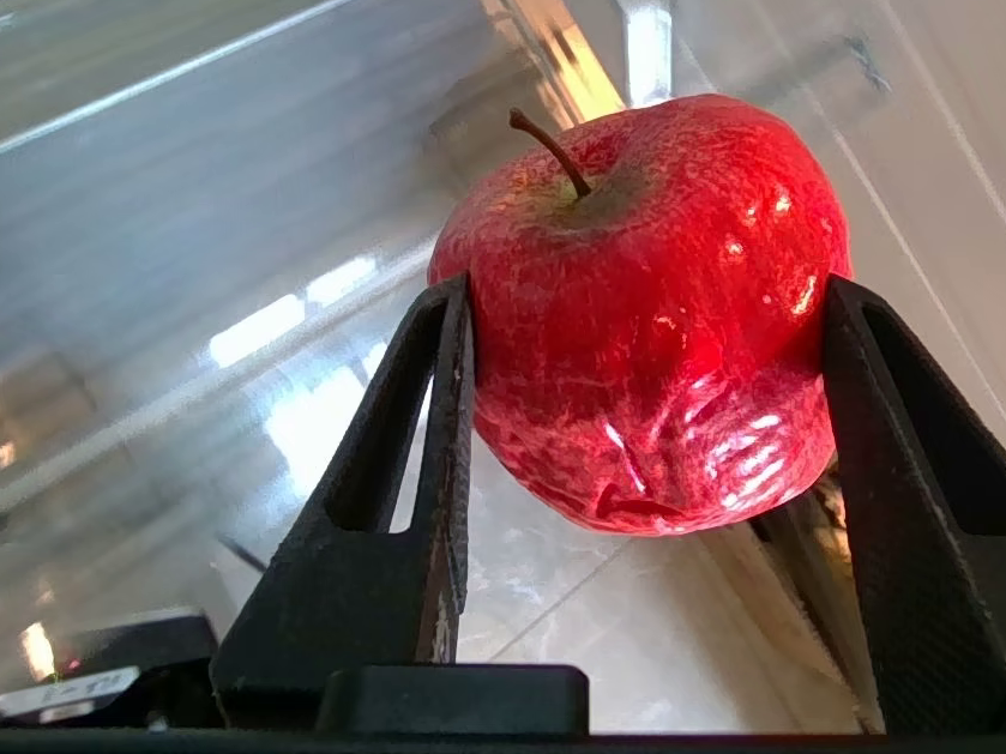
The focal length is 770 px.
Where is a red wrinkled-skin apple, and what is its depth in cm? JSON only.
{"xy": [649, 264], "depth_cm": 10.9}
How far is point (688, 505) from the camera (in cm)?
12.0
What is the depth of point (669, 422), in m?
0.111
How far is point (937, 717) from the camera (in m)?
0.074
